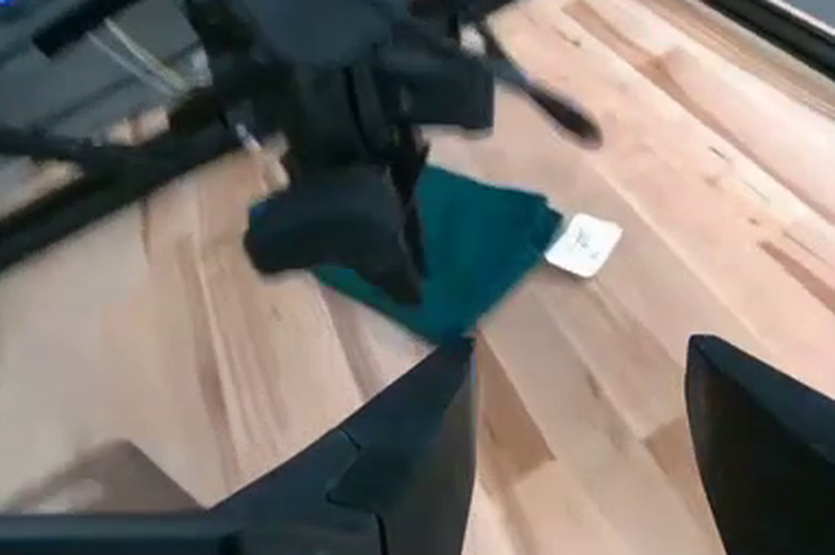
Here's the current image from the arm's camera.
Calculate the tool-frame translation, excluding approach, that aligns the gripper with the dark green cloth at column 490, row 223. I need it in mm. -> 36 left / 111 down
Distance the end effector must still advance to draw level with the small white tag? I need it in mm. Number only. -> 357
